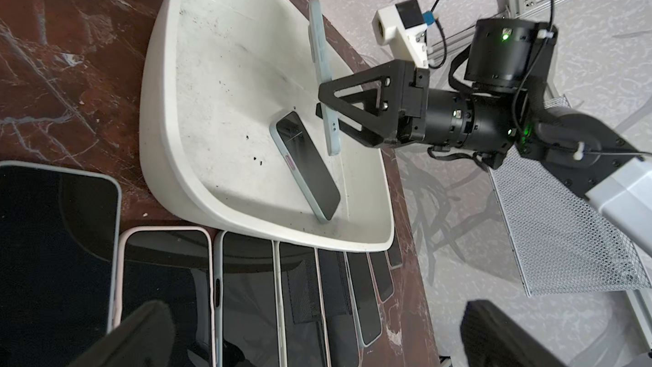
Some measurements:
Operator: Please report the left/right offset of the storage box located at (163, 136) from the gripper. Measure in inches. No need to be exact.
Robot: 4 inches to the left.
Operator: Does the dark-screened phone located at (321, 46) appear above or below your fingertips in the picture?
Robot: Above.
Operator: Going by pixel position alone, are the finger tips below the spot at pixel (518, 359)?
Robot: No.
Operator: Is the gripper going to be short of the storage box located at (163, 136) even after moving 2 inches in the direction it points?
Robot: Yes.
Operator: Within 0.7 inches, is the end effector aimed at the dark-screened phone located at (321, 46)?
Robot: No.
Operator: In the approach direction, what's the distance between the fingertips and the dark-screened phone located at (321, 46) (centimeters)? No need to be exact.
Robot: About 25 centimeters.
